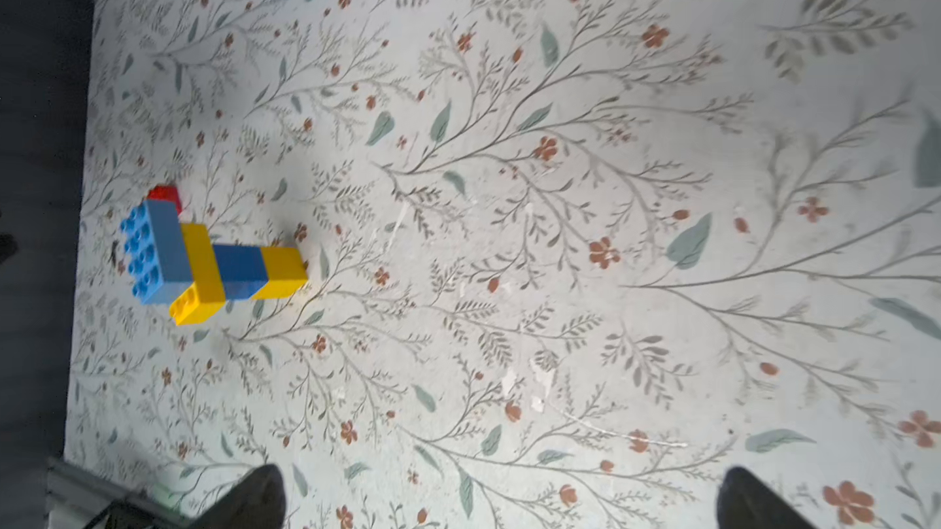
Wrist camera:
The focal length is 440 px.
Input: Please tell me the depth of the blue studded plastic brick near (159, 268) as seen from the camera. Measure in centimetres. Roughly is fine.
Output: 30 cm
Input: Q: lateral offset of the blue studded plastic brick near (159, 268) from the end effector's fingertips. Measure in centimetres. Roughly is fine.
Output: left 23 cm
